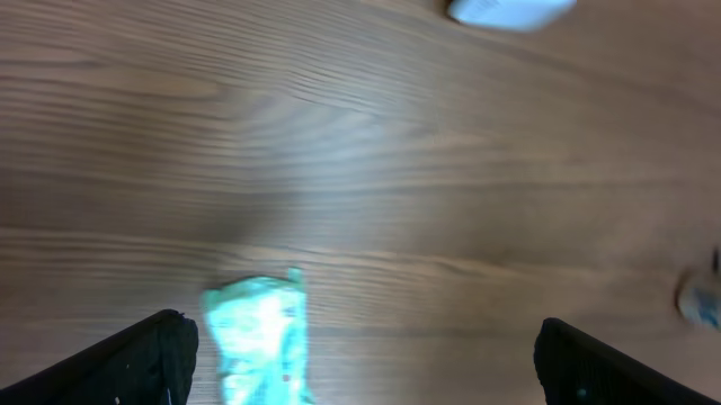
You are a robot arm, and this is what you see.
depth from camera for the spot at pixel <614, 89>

39.5 cm

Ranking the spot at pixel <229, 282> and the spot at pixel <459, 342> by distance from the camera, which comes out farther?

The spot at pixel <459, 342>

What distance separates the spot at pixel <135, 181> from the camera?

27.0 cm

